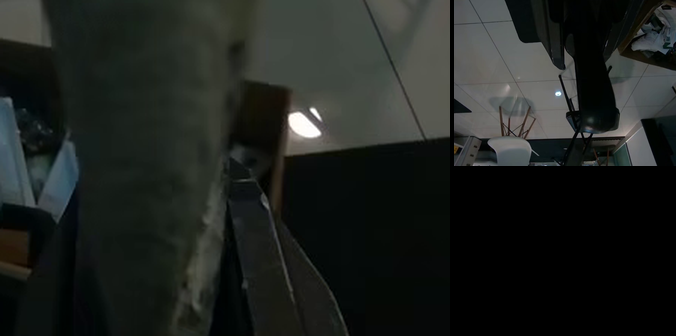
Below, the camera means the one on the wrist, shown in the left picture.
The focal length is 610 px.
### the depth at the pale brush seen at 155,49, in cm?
About 5.4 centimeters.

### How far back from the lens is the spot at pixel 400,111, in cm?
About 90.1 centimeters.

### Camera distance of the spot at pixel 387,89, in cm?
About 91.6 centimeters.

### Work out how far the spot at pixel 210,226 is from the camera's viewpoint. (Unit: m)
About 0.069 meters.

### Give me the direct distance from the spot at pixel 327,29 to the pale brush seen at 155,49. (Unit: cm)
About 94.9 centimeters.

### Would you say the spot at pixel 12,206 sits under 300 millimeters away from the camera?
No.

